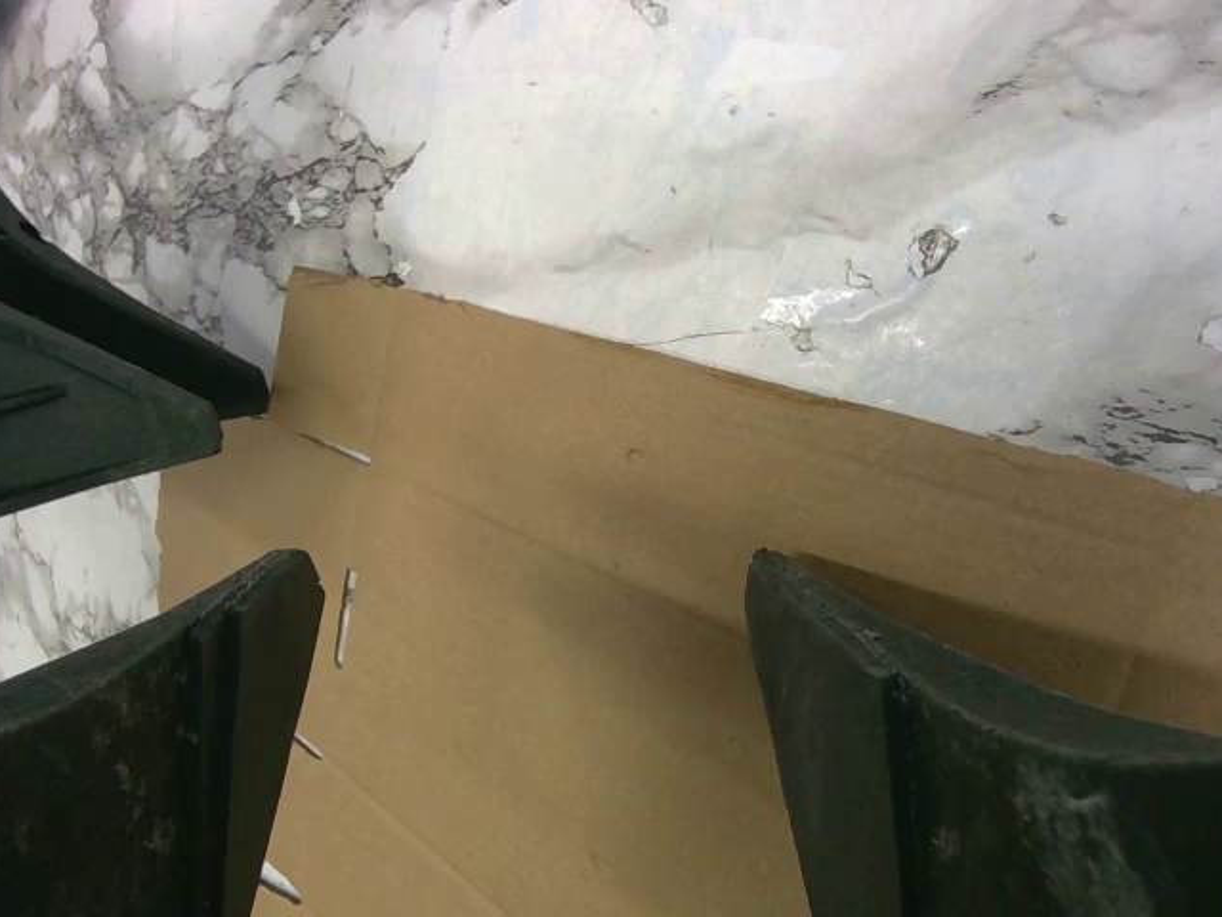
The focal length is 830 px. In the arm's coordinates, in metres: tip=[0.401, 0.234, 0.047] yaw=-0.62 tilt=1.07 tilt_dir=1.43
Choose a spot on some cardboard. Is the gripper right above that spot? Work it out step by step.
Cardboard: pixel (539, 782)
Where the gripper would land: (628, 555)
Gap right in the picture ≈ -0.027 m
Gap up in the picture ≈ -0.054 m
Picture right, in the arm's axes = (cos(yaw), sin(yaw)) = (cos(-0.62), sin(-0.62)) = (0.814, -0.581)
Picture up, in the arm's axes = (-sin(yaw), cos(yaw)) = (0.581, 0.814)
Move = gap right × picture right + gap up × picture up = -0.027 × (0.814, -0.581) + (-0.054) × (0.581, 0.814) = (-0.053, -0.028) m
Goal = tip + move = (0.401, 0.234) + (-0.053, -0.028) = (0.348, 0.206) m
Distance to move = √((-0.053)² + (-0.028)²) = 0.060 m
Lined up (within 0.02 m)? 0.060 ≥ 0.02, so no
